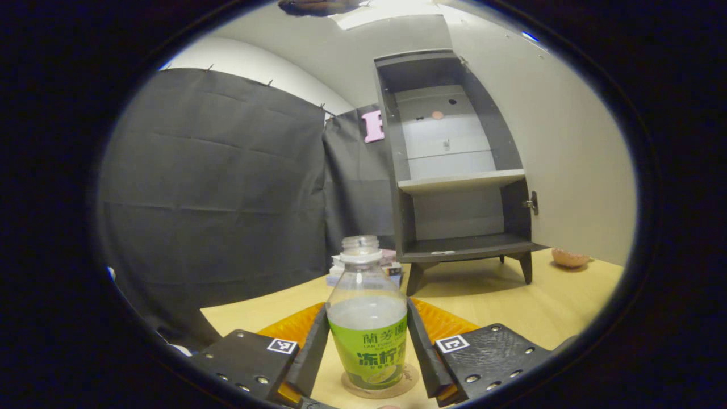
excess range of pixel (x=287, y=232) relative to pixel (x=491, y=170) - 37.5 centimetres
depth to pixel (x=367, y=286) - 11.7 centimetres
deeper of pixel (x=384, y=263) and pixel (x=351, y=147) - pixel (x=351, y=147)
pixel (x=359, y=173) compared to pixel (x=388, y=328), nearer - pixel (x=388, y=328)
